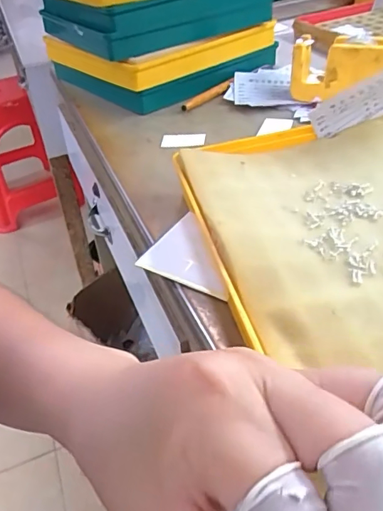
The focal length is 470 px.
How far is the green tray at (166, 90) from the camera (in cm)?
74.3
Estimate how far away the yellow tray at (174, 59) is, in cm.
72.2
